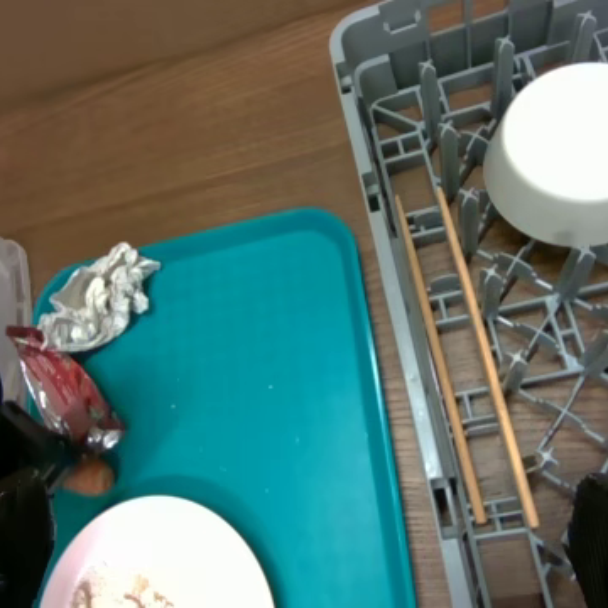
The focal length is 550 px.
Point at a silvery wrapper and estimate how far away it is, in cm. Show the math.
Position in the image: (98, 298)
Edge pixels: (50, 346), (144, 259)
Apparent size = √((144 - 50)² + (346 - 259)²) = 128 px
Physical size ≈ 10.6 cm
Depth = focal length · physical size / apparent size = 550 · 10.6 / 128 = 45.5 cm
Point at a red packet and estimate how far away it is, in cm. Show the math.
Position in the image: (80, 416)
Edge pixels: (35, 404), (83, 371)
Apparent size = √((83 - 35)² + (404 - 371)²) = 58 px
Physical size ≈ 4.8 cm
Depth = focal length · physical size / apparent size = 550 · 4.8 / 58 = 45.5 cm
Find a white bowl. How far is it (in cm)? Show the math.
Position in the image: (578, 162)
Edge pixels: (570, 246), (590, 63)
Apparent size = √((590 - 570)² + (246 - 63)²) = 184 px
Physical size ≈ 11.4 cm
Depth = focal length · physical size / apparent size = 550 · 11.4 / 184 = 34.1 cm
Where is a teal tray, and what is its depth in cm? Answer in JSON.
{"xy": [237, 374], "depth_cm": 44.0}
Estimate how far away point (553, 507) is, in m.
0.346
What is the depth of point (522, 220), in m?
0.354
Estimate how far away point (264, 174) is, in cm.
49.9
